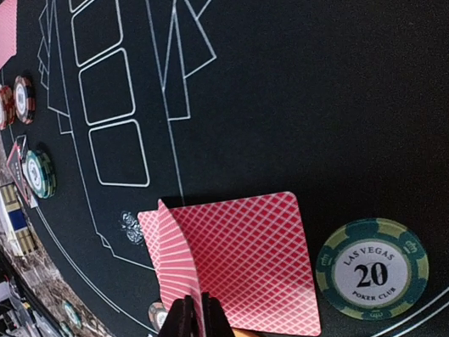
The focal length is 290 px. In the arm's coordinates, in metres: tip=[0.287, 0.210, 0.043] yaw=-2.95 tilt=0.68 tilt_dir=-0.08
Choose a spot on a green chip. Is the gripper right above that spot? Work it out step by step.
Green chip: pixel (373, 265)
Where the gripper would land: (236, 272)
Error right in the picture ≈ 0.052 m
Error up in the picture ≈ 0.021 m
Picture right, in the arm's axes = (cos(yaw), sin(yaw)) = (cos(-2.95), sin(-2.95)) = (-0.982, -0.190)
Picture up, in the arm's axes = (-sin(yaw), cos(yaw)) = (0.190, -0.982)
Move = error right × picture right + error up × picture up = 0.052 × (-0.982, -0.190) + 0.021 × (0.190, -0.982) = (-0.047, -0.031) m
New position = tip + move = (0.287, 0.210) + (-0.047, -0.031) = (0.240, 0.179) m
Length of the move = √((-0.047)² + (-0.031)²) = 0.056 m
Lined up (within 0.02 m)? 0.056 ≥ 0.02, so no
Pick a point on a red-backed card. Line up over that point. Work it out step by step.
Red-backed card: pixel (247, 242)
Where the gripper would land: (236, 272)
Error right in the picture ≈ 0.004 m
Error up in the picture ≈ 0.016 m
Picture right, in the arm's axes = (cos(yaw), sin(yaw)) = (cos(-2.95), sin(-2.95)) = (-0.982, -0.190)
Picture up, in the arm's axes = (-sin(yaw), cos(yaw)) = (0.190, -0.982)
Move = error right × picture right + error up × picture up = 0.004 × (-0.982, -0.190) + 0.016 × (0.190, -0.982) = (-0.001, -0.016) m
New position = tip + move = (0.287, 0.210) + (-0.001, -0.016) = (0.286, 0.194) m
Length of the move = √((-0.001)² + (-0.016)²) = 0.016 m
Lined up before the move (within 0.02 m)? 0.016 < 0.02, so yes
